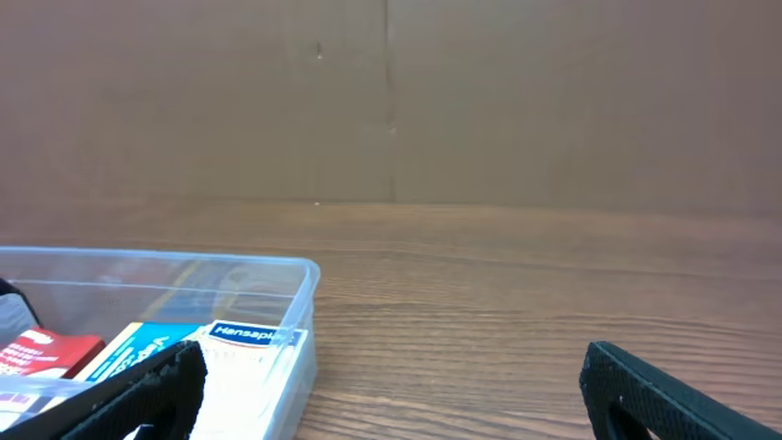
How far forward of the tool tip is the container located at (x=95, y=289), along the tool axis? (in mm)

221 mm.

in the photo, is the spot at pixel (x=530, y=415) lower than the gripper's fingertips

Yes.

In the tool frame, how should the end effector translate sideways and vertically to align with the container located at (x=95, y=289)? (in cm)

Left 26.3 cm; down 13.3 cm.

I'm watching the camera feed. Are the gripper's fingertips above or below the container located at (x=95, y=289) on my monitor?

Below.

